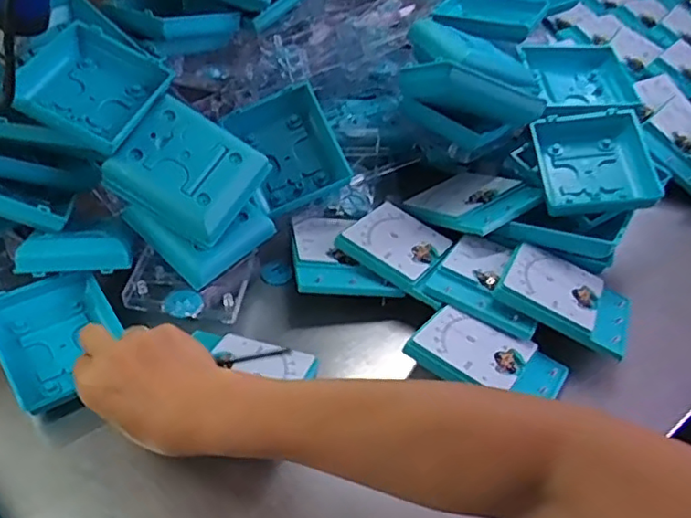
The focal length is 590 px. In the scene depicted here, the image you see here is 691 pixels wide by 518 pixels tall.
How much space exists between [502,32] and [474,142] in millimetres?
191

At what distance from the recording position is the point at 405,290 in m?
0.528

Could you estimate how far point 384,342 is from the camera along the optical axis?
51.4cm

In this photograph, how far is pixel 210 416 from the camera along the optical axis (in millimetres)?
338

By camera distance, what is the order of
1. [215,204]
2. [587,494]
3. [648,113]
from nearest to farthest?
[587,494] → [215,204] → [648,113]

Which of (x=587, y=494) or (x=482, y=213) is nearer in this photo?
(x=587, y=494)

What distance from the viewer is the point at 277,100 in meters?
0.594

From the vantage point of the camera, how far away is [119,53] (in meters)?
0.528

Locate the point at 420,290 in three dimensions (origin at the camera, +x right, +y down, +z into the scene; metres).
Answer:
(0.063, 0.030, 0.522)

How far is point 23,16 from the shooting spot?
0.363m

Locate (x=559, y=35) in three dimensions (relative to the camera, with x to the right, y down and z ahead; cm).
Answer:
(29.4, -30.5, 91.5)

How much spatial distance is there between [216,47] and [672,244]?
0.535m

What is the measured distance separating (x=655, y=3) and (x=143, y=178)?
0.872 metres

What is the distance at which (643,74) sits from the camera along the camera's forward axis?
843 mm

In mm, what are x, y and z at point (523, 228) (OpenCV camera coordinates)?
(164, -24, 585)

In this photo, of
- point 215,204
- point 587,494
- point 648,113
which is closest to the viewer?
point 587,494

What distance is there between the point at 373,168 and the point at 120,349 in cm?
37.9

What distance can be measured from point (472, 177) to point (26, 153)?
17.95 inches

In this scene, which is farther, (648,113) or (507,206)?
(648,113)

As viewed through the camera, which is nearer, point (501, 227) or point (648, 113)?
point (501, 227)

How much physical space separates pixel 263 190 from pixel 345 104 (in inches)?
7.37

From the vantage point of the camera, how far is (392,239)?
0.559 metres

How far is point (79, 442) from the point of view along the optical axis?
41.7 cm
